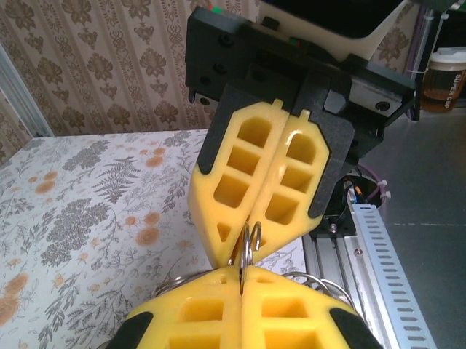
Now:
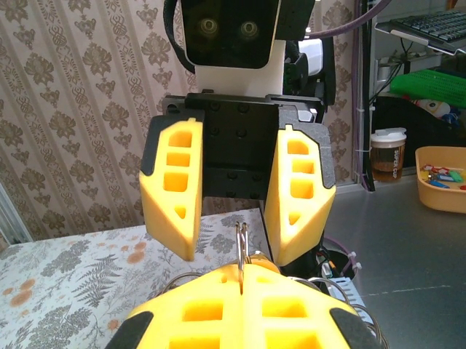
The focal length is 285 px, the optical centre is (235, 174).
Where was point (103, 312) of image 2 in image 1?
[121, 208]
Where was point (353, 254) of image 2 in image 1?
[384, 182]
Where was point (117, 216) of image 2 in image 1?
[137, 120]
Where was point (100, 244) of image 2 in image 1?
[119, 146]
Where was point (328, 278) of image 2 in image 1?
[352, 203]
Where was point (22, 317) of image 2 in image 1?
[46, 203]
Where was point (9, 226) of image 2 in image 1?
[30, 120]
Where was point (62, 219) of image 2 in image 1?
[81, 117]
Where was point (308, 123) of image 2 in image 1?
moved
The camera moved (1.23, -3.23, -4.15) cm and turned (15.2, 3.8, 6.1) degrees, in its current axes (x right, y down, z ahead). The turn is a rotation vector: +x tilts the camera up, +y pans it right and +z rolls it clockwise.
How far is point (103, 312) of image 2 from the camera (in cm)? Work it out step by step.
In image 1: (121, 208)
Lens distortion: small
With the camera's turn undone = (121, 208) rotated by (-15.2, -3.8, -6.1) degrees = (97, 306)
Parallax in x = 97 - 103 = -6 px, too small to triangulate
Depth ~ 52.6 cm
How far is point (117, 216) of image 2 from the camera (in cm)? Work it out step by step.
In image 1: (137, 120)
Lens distortion: small
With the camera's turn undone = (137, 120) rotated by (-15.2, -3.8, -6.1) degrees = (115, 208)
Parallax in y = 208 - 216 = -8 px, too small to triangulate
Depth ~ 84.2 cm
